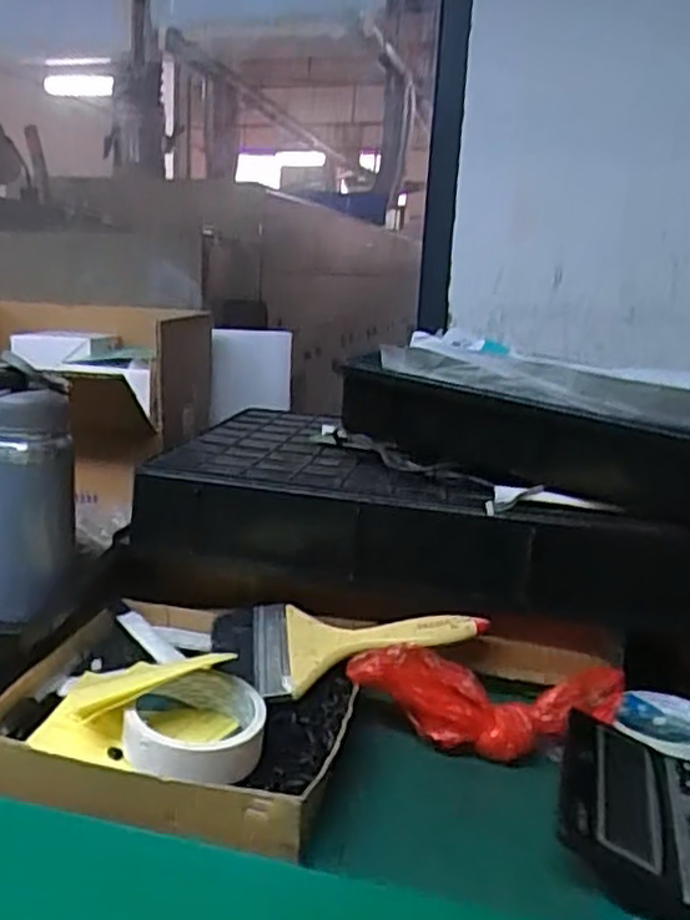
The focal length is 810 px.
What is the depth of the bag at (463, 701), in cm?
56.7
